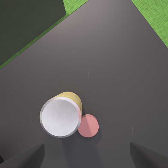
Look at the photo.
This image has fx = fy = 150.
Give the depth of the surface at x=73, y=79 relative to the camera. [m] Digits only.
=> 0.358
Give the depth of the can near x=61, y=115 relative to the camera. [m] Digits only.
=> 0.237
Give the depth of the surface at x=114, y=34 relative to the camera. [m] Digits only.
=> 0.356
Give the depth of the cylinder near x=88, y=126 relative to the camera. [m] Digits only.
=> 0.339
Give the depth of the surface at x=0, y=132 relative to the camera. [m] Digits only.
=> 0.359
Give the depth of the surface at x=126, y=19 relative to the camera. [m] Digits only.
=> 0.356
